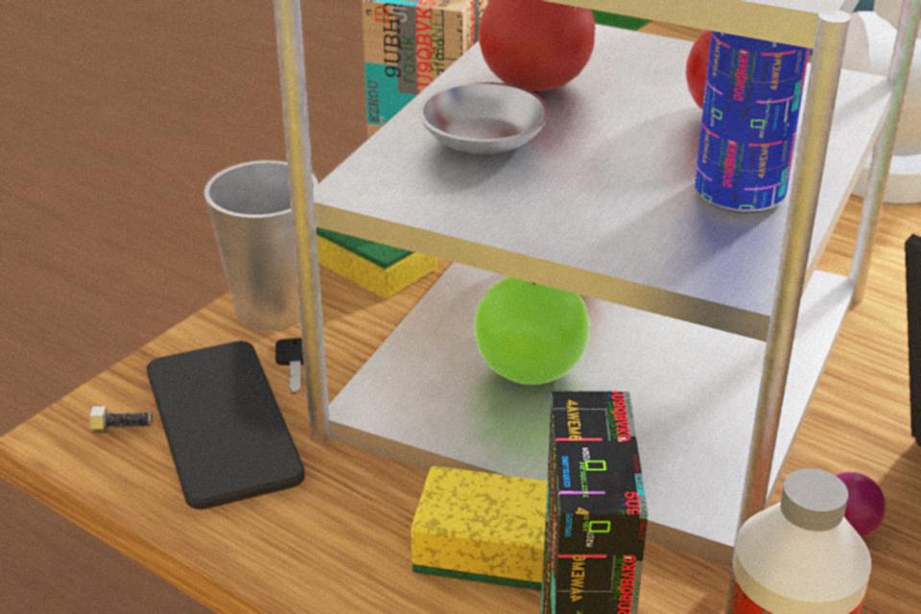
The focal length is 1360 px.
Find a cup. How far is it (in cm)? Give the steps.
Pixel: (256, 242)
Edge pixels: (244, 163), (258, 329)
Span in pixels = sqrt((258 - 244)^2 + (329 - 163)^2) = 167 px
Physical span ≈ 12.1 cm
Distance = focal length * physical span / span in pixels = 1360 * 12.1 / 167 = 98.5 cm
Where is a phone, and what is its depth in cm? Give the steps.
Pixel: (224, 425)
Edge pixels: (167, 440), (279, 406)
Span in pixels = sqrt((279 - 167)^2 + (440 - 406)^2) = 117 px
Physical span ≈ 7.6 cm
Distance = focal length * physical span / span in pixels = 1360 * 7.6 / 117 = 88.3 cm
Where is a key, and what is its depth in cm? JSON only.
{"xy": [291, 358], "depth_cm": 95.3}
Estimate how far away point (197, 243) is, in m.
2.228
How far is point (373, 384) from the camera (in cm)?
90.8
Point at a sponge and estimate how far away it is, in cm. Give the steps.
Pixel: (481, 528)
Edge pixels: (473, 580), (488, 473)
Span in pixels = sqrt((488 - 473)^2 + (580 - 473)^2) = 108 px
Physical span ≈ 6.4 cm
Distance = focal length * physical span / span in pixels = 1360 * 6.4 / 108 = 80.6 cm
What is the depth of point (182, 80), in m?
2.732
